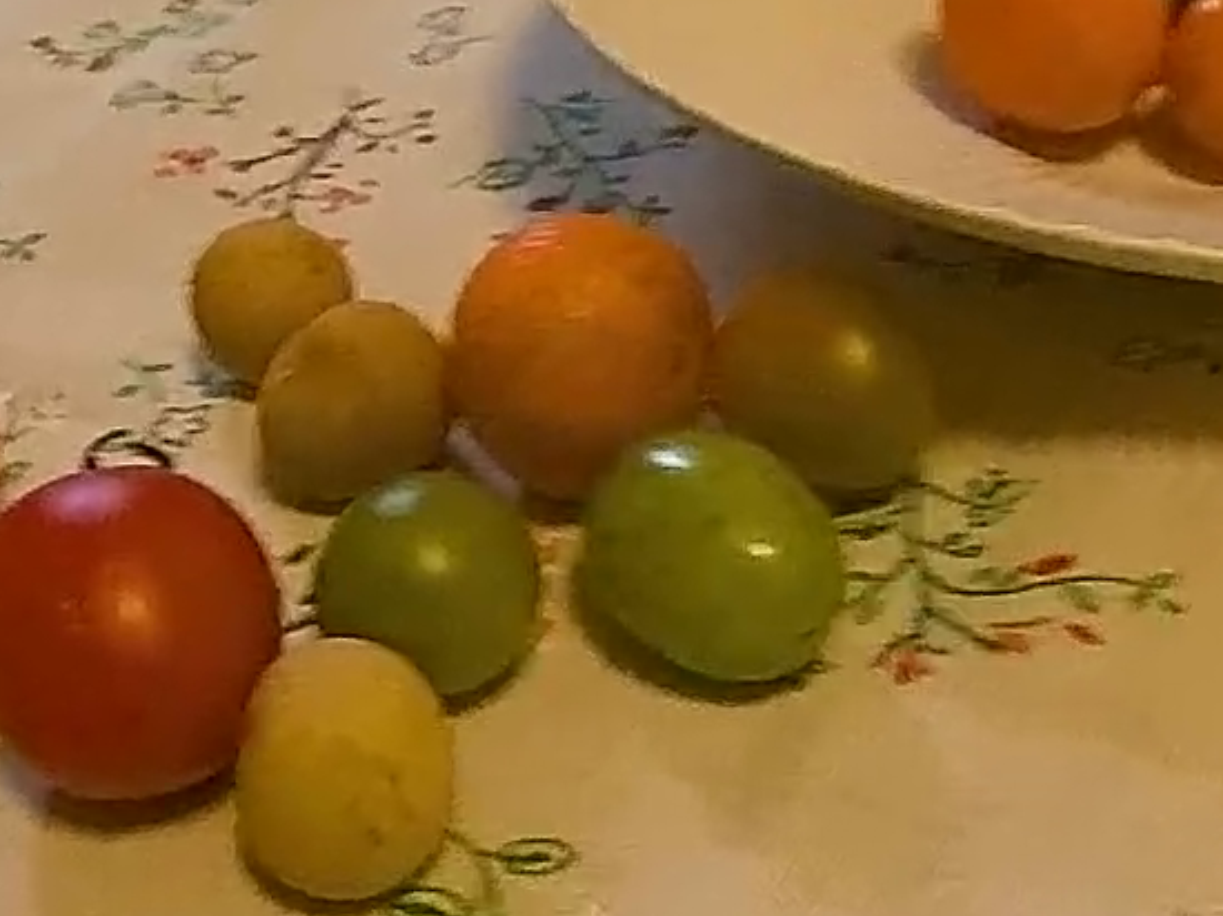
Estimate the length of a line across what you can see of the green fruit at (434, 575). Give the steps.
True span ≈ 2.6 cm
Edge pixels: (338, 522), (535, 630)
Span in pixels = sqrt((535 - 338)^2 + (630 - 522)^2) = 225 px
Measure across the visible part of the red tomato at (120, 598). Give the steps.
True span ≈ 3.7 cm
Edge pixels: (120, 470), (120, 801)
Span in pixels = 801 - 470 = 331 px
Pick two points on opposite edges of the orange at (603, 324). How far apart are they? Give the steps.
True span ≈ 3.5 cm
Edge pixels: (465, 422), (689, 265)
Span in pixels = sqrt((689 - 465)^2 + (422 - 265)^2) = 274 px
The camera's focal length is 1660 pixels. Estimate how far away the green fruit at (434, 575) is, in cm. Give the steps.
Distance from the camera = focal length * true span / span in pixels = 1660 * 2.6 / 225 = 19.2 cm
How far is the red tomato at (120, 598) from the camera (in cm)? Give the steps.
Distance from the camera = focal length * true span / span in pixels = 1660 * 3.7 / 331 = 18.6 cm
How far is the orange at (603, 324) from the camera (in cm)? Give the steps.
Distance from the camera = focal length * true span / span in pixels = 1660 * 3.5 / 274 = 21.2 cm
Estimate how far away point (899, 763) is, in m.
0.181
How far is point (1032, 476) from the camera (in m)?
0.211
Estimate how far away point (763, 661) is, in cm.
18.5
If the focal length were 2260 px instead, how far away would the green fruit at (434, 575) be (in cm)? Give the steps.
Distance from the camera = focal length * true span / span in pixels = 2260 * 2.6 / 225 = 26.1 cm
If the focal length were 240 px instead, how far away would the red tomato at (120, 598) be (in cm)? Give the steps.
Distance from the camera = focal length * true span / span in pixels = 240 * 3.7 / 331 = 2.7 cm
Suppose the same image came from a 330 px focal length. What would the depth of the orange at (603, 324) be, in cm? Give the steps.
Distance from the camera = focal length * true span / span in pixels = 330 * 3.5 / 274 = 4.2 cm
